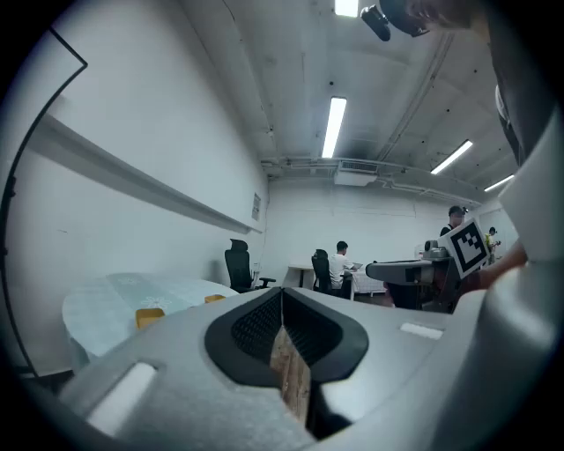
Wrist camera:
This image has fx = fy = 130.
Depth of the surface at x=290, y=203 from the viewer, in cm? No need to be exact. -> 367 cm.
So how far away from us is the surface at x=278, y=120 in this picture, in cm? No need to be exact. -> 208 cm.
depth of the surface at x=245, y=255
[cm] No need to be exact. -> 193 cm.
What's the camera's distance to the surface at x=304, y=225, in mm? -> 3467 mm.
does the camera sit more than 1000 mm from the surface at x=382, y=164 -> Yes.
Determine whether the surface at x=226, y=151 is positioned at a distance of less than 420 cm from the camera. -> Yes.
